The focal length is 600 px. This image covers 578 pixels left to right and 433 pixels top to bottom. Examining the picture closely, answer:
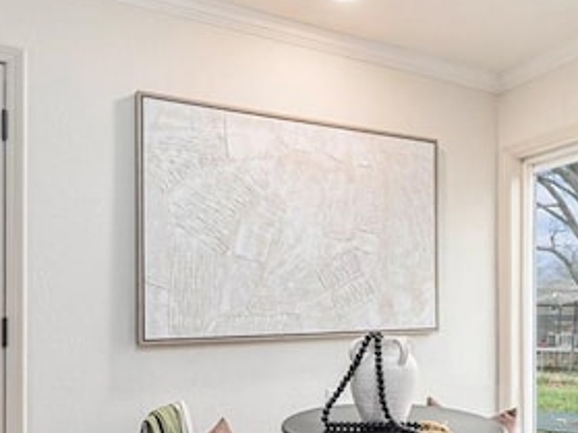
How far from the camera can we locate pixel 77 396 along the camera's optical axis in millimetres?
2213

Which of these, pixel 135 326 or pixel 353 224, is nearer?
pixel 135 326

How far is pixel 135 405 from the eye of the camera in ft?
7.56

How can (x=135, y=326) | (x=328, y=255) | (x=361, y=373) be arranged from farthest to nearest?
(x=328, y=255) → (x=135, y=326) → (x=361, y=373)

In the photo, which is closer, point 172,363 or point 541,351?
point 172,363

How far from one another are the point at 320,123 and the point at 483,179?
1065 mm

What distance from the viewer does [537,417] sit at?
3074mm

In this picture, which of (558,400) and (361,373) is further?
(558,400)

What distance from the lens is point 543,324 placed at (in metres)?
3.15

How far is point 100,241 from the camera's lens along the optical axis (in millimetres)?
2337

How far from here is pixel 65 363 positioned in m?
2.21

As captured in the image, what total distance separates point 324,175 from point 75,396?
144 centimetres

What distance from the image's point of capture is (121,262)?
236 cm

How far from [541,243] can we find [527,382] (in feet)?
2.48

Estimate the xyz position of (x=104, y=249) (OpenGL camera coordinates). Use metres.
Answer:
(-0.71, -0.14, -2.34)

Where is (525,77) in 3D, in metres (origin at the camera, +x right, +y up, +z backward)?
(1.24, 0.71, -3.26)

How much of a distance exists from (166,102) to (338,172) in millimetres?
848

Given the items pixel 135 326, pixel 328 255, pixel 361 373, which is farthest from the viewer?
pixel 328 255

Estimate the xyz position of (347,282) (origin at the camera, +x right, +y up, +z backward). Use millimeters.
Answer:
(276, -324, -2813)

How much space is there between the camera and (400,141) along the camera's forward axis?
3.05 m

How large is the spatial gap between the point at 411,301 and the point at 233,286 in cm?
96

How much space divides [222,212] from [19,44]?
958 millimetres

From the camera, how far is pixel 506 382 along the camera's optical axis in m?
3.12
